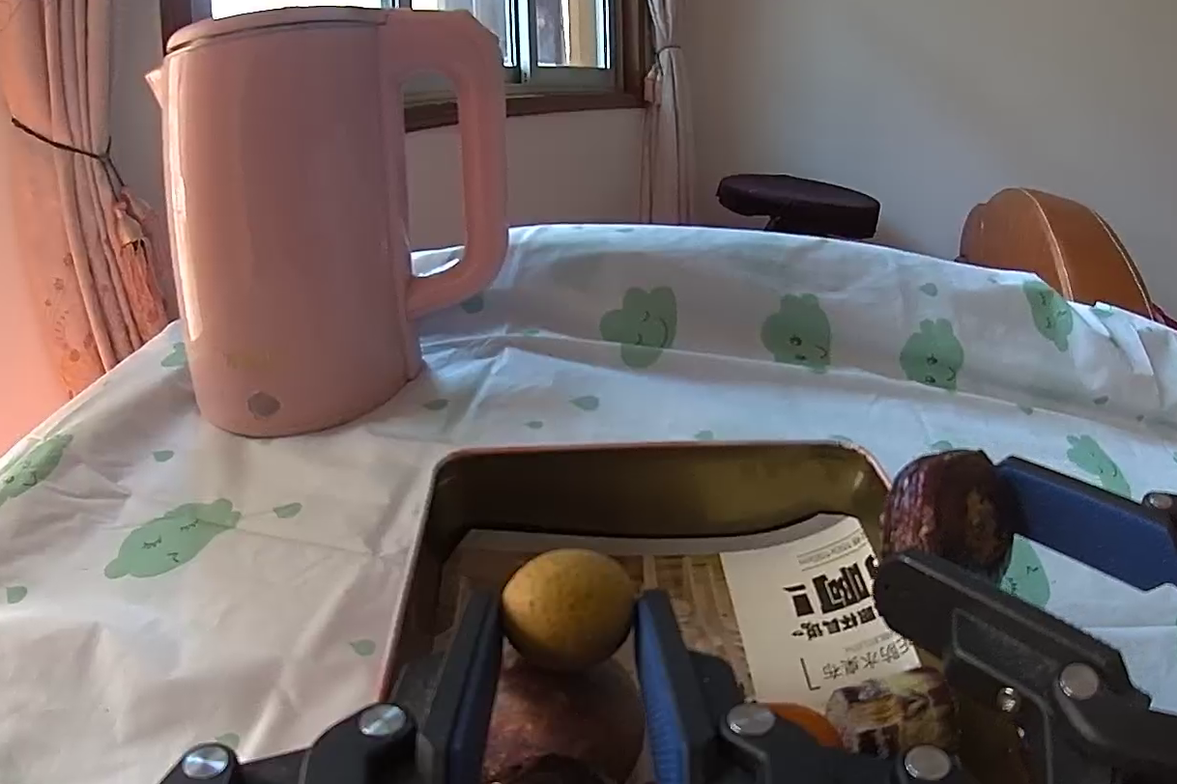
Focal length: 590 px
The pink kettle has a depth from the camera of 24 cm.
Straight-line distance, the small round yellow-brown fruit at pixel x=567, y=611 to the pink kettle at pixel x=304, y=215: 23 cm.
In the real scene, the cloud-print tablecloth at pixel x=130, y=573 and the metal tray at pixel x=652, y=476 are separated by 21 cm, point to point.
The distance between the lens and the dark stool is 172 cm.
